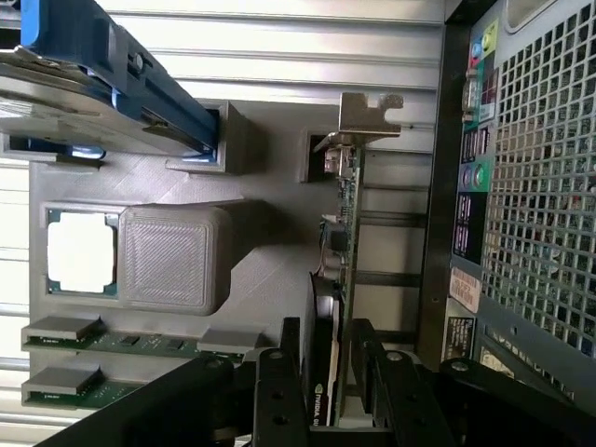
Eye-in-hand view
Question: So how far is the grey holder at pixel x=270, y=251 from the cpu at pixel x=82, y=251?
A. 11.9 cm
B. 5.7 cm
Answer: A

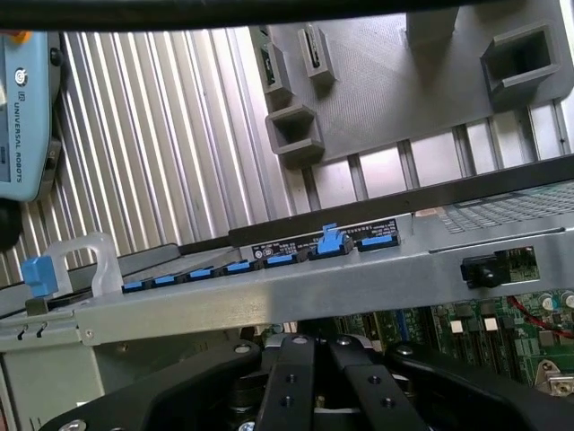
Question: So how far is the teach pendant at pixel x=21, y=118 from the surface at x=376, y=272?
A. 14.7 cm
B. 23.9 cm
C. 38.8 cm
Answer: C

